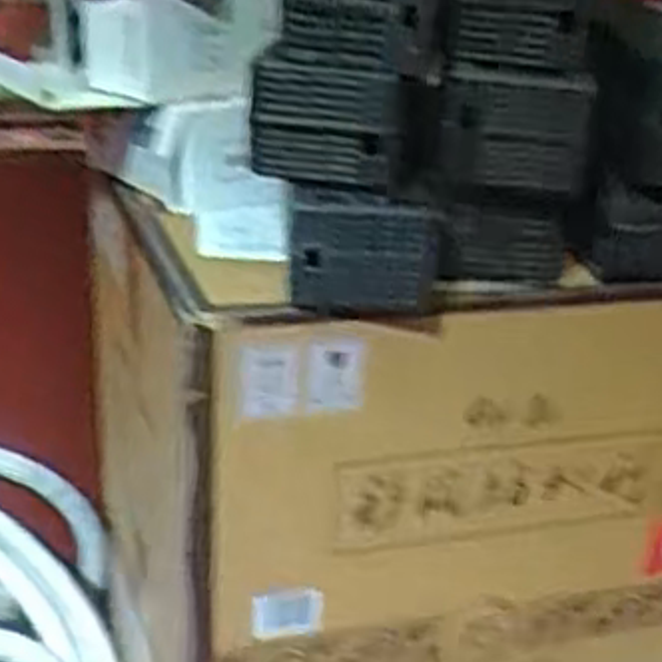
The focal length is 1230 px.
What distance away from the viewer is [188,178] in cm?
78.2

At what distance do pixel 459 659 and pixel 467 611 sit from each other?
3.8 centimetres

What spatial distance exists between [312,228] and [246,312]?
55 mm

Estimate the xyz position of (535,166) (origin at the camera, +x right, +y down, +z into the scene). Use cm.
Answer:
(11.0, -8.7, 67.5)

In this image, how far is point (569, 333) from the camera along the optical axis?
2.349ft

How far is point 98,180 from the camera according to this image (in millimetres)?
832

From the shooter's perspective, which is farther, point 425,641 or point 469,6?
point 425,641

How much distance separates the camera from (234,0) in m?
0.742

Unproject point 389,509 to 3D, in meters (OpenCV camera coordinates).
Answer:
(0.035, 0.106, 0.729)

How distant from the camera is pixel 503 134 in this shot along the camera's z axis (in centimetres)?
66.3

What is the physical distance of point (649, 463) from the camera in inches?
30.36

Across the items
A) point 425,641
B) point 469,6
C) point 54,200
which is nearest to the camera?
point 469,6

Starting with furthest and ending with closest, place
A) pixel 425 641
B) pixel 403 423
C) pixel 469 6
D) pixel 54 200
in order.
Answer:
pixel 54 200 > pixel 425 641 > pixel 403 423 > pixel 469 6

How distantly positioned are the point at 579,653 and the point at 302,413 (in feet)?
0.966

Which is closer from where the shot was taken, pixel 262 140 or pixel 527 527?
pixel 262 140

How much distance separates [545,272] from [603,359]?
72mm

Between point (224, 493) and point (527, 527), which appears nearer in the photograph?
point (224, 493)

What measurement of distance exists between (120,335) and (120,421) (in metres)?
0.088

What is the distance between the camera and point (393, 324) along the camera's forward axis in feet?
2.195

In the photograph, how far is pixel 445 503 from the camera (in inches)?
29.10

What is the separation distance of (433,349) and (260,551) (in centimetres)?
15.8

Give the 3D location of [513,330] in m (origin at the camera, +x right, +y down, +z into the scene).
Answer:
(0.103, 0.000, 0.699)

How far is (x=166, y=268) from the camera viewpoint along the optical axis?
2.303ft
